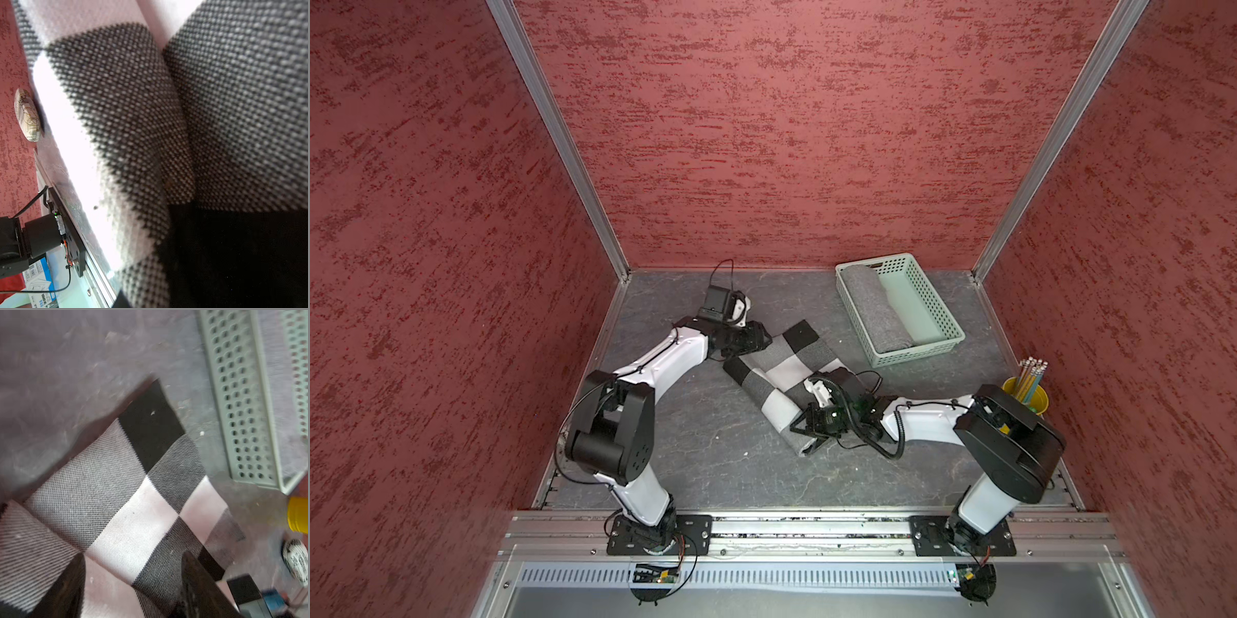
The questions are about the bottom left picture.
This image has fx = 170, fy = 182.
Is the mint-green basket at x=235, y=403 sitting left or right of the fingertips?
right
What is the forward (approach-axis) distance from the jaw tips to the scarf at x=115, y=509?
9 cm
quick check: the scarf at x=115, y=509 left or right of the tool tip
left
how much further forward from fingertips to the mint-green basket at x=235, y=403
24 cm
